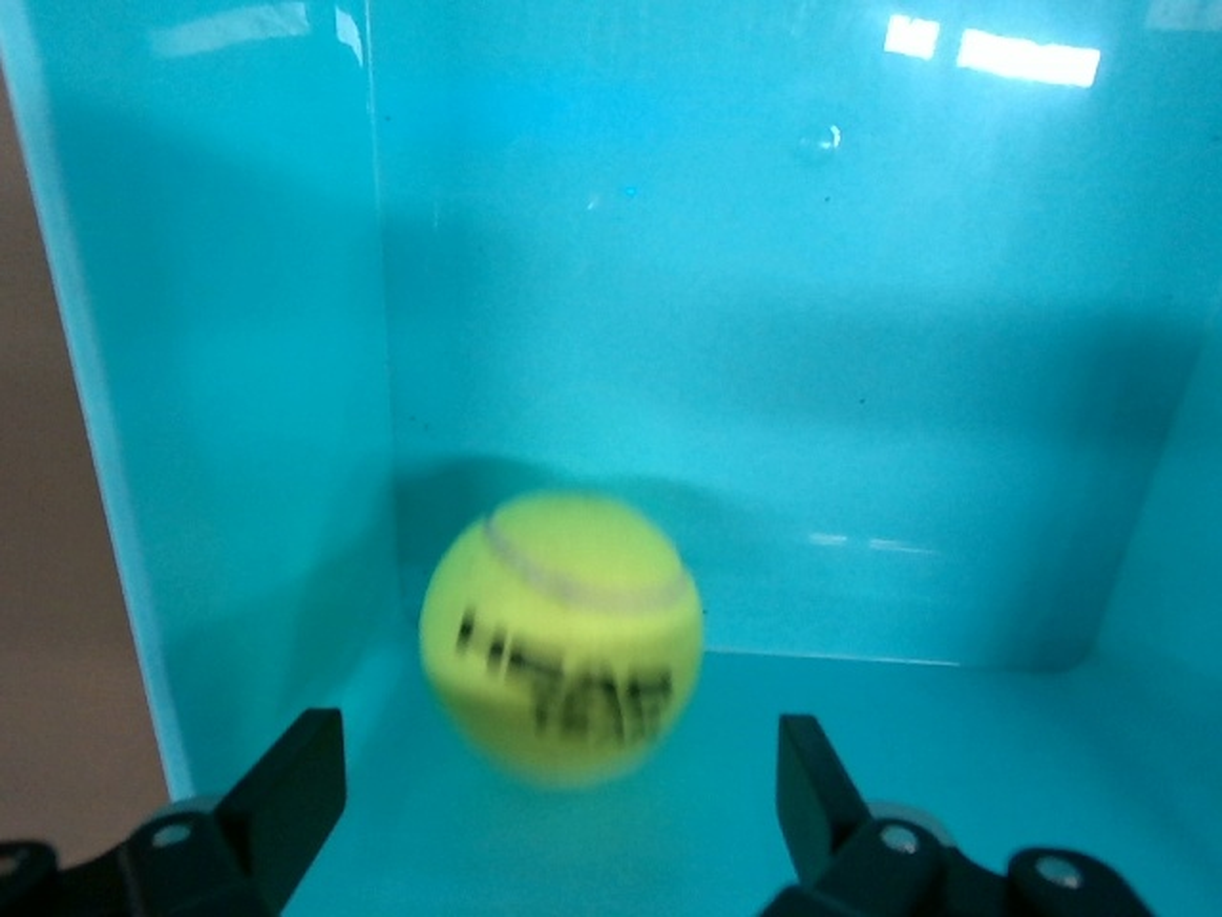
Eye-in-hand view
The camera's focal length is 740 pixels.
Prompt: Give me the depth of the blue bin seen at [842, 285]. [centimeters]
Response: 19.4 centimeters

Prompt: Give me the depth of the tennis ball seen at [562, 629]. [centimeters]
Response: 16.8 centimeters

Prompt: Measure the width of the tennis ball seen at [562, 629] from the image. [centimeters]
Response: 7.0 centimeters

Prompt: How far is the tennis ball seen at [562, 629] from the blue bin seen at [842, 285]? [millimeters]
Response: 114 millimeters

